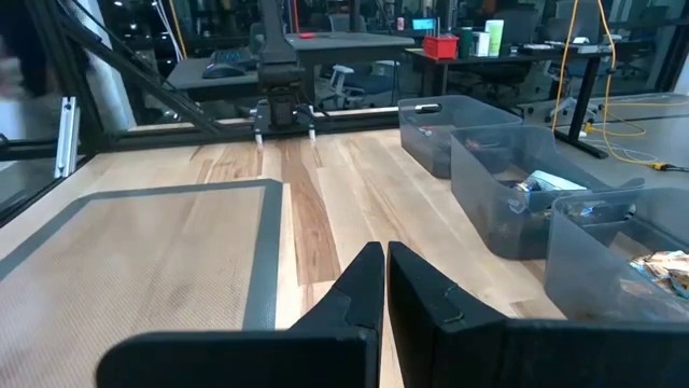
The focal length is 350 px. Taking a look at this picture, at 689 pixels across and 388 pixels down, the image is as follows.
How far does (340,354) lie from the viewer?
0.034 m

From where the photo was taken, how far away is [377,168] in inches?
22.57

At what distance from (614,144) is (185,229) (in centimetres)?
360.2

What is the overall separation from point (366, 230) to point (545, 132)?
27.9 cm

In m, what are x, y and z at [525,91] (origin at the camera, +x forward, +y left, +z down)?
(3.232, -1.638, -0.968)

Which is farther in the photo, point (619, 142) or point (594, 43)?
point (619, 142)

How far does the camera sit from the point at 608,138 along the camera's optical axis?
3159 millimetres

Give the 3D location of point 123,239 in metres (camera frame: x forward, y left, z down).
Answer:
(0.406, 0.266, 0.052)

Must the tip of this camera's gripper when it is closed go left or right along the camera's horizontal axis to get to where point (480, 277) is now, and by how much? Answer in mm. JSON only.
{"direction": "right", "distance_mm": 113}

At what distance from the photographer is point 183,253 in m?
0.378

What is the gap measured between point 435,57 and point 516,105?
1339 mm

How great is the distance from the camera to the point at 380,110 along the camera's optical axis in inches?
33.03

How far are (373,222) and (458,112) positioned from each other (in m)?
0.356

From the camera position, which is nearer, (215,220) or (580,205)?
(580,205)

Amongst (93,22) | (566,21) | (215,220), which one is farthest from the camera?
(566,21)

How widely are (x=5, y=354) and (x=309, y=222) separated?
28.3 centimetres

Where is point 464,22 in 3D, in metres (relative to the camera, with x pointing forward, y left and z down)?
(2.680, -0.885, -1.336)

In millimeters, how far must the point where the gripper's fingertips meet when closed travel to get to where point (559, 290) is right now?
254

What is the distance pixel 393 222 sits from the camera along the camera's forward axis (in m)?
0.420

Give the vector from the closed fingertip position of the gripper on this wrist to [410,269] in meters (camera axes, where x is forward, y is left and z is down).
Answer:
(-0.028, -0.004, -0.001)

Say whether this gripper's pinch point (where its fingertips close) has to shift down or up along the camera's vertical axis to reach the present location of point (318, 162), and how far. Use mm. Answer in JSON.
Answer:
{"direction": "up", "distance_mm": 75}

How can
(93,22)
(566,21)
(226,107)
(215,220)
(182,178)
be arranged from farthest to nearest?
(566,21), (226,107), (93,22), (182,178), (215,220)

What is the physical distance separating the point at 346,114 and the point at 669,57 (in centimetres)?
537.0

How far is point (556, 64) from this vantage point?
2956mm

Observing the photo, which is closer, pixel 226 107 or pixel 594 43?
pixel 226 107

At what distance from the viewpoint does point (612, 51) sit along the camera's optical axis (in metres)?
2.571

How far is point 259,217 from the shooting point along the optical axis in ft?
1.459
